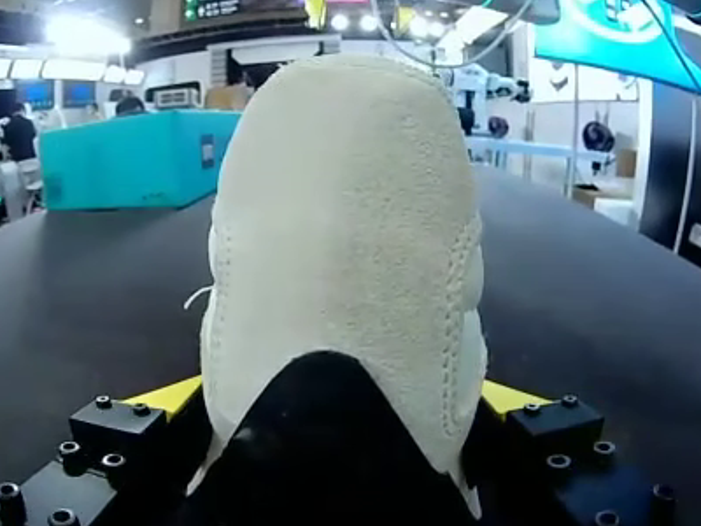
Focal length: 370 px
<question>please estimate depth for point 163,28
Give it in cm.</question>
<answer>I'd say 471.6 centimeters.</answer>
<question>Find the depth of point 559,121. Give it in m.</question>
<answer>Looks like 3.548 meters.</answer>
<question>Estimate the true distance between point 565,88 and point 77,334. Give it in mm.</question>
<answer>About 4639 millimeters.</answer>
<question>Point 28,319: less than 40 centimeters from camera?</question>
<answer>yes</answer>
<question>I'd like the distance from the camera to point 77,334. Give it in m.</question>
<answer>Roughly 0.181 meters from the viewpoint.</answer>
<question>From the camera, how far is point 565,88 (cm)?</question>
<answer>The camera is 340.5 centimeters from point 565,88.</answer>
